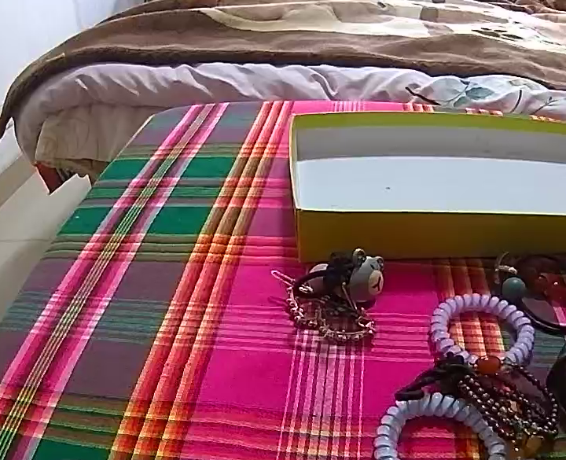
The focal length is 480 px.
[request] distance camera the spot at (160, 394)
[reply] 7.9 inches
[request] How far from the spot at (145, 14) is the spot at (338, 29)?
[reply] 16.6 inches
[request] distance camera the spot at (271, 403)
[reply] 7.7 inches
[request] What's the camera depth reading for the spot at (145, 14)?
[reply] 36.1 inches
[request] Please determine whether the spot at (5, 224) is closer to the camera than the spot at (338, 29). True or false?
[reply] false
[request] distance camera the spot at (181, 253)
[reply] 11.4 inches
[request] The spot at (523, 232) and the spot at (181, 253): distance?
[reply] 8.0 inches
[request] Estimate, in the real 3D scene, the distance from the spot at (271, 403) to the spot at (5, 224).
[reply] 58.5 inches
